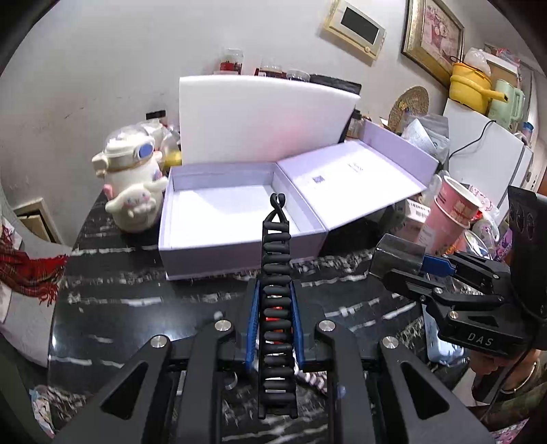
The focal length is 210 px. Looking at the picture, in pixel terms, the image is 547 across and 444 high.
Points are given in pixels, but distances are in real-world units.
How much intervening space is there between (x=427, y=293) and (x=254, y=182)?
39.4 centimetres

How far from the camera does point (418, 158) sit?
303mm

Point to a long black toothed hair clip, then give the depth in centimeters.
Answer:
(276,252), 11.6 centimeters

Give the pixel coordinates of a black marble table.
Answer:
[119, 307]

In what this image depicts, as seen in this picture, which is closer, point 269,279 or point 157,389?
point 157,389

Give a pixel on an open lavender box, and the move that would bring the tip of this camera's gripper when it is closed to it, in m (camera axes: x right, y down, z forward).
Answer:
[218, 246], offset (-0.062, -0.017, 0.108)

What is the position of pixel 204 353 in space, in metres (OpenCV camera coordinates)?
(-0.024, 0.043, 0.062)

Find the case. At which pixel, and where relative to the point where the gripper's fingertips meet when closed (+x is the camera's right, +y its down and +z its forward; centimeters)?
(398, 252), offset (10.4, -1.7, 2.0)

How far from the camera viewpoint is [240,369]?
0.217 feet

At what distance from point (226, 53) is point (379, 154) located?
0.456m

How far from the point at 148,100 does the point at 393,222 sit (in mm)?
682

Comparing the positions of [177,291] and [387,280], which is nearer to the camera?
[387,280]

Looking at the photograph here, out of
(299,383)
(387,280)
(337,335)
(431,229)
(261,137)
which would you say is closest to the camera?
(337,335)

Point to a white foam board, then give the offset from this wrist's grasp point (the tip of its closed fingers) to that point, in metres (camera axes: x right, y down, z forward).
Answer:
(263, 119), offset (-0.016, -0.232, 0.204)

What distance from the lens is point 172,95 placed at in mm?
446

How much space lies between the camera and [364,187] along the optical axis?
1.071 ft

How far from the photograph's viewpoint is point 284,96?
301 millimetres

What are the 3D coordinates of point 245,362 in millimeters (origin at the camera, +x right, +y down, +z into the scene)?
(-10, 48, 66)

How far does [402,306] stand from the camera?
0.882ft

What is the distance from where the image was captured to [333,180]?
0.351 m

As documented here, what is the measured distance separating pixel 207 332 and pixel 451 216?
0.361 metres

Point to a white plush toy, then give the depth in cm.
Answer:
(131,184), 23.4 cm

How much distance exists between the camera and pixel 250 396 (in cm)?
16.2
